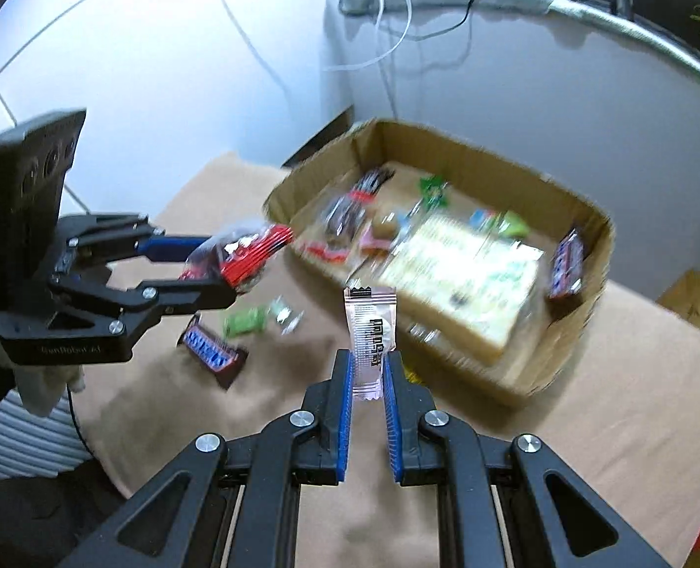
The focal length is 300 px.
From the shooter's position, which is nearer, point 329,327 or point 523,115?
point 329,327

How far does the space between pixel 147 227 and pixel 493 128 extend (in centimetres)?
62.5

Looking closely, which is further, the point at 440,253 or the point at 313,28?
the point at 313,28

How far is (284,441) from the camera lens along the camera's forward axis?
68 millimetres

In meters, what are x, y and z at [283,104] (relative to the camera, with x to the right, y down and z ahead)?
(-0.137, -0.359, 0.526)

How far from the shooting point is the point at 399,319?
16.9 cm

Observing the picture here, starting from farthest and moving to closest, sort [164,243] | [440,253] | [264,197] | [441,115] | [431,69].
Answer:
[441,115] → [431,69] → [264,197] → [440,253] → [164,243]

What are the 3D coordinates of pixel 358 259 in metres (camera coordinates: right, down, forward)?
(0.008, -0.021, 0.263)

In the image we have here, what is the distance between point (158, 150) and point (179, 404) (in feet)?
1.204

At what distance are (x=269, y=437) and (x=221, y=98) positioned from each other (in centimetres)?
53.0

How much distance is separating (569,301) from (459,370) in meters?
0.097

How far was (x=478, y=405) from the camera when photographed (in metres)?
0.189

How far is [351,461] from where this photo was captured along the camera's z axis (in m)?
0.188

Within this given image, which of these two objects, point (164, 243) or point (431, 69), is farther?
point (431, 69)

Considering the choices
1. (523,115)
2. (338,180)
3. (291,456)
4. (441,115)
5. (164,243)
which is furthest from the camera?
(441,115)

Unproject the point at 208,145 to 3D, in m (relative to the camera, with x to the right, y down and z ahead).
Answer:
(-0.242, -0.235, 0.439)

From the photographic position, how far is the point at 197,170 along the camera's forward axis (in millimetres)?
442

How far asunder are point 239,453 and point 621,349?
27.3cm

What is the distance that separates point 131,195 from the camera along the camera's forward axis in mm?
361

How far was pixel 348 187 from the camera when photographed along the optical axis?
1.021 ft

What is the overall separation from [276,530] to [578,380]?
0.753 ft

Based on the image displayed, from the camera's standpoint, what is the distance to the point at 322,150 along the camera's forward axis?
267 millimetres

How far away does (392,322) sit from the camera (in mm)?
123
